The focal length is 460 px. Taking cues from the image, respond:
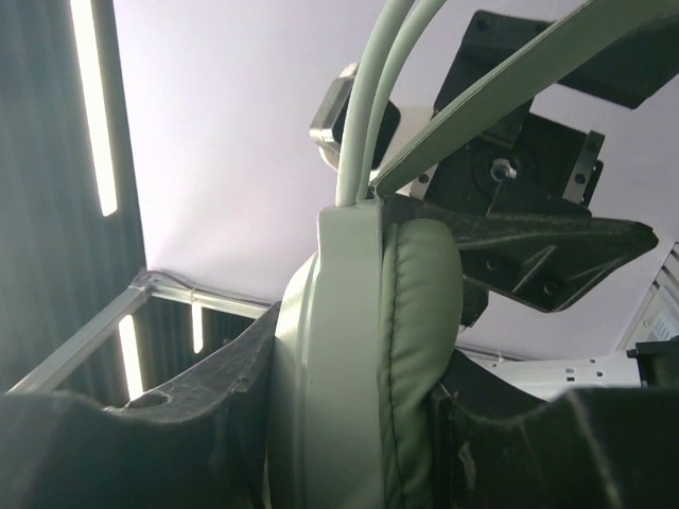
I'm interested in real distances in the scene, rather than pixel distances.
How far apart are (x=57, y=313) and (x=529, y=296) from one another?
9.588 ft

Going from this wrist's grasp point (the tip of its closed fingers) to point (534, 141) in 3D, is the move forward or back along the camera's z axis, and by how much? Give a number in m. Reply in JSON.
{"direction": "forward", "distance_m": 0.111}

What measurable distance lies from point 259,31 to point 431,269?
0.675 metres

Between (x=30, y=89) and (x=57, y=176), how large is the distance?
17.36 inches

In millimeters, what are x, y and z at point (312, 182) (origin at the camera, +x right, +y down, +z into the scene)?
(-44, -119, 770)

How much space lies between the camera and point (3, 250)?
7.281ft

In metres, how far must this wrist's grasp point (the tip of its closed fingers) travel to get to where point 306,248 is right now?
0.690

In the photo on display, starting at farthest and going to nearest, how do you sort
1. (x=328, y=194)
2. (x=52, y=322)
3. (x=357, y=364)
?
1. (x=52, y=322)
2. (x=328, y=194)
3. (x=357, y=364)

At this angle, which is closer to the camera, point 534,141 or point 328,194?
point 534,141

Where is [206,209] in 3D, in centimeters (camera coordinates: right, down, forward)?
(-24.2, -8.2, 84.5)

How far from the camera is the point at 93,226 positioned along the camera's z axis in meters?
2.767

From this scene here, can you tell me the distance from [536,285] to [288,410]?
169mm

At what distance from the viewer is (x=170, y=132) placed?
78.5cm

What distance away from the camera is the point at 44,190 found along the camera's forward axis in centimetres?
238.1

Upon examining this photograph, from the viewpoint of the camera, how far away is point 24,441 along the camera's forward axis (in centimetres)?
3.3

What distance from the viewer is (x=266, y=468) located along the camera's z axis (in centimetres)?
9.3

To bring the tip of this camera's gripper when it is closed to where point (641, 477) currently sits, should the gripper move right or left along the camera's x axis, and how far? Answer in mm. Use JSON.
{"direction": "right", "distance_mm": 19}

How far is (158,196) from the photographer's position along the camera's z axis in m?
0.855

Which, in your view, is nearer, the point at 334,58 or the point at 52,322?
the point at 334,58

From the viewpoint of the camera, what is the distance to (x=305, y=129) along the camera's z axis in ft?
2.389

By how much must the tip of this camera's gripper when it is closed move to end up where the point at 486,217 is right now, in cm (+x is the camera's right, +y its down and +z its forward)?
(6.7, -3.7, 6.2)

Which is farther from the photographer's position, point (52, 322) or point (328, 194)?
point (52, 322)

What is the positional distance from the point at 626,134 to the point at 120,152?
110.87 inches

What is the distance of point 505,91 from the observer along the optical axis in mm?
120

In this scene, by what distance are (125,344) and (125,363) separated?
14.8 cm

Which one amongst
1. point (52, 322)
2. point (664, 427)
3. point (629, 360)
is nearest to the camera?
point (664, 427)

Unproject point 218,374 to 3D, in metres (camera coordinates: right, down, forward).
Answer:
(-0.023, 0.023, 0.088)
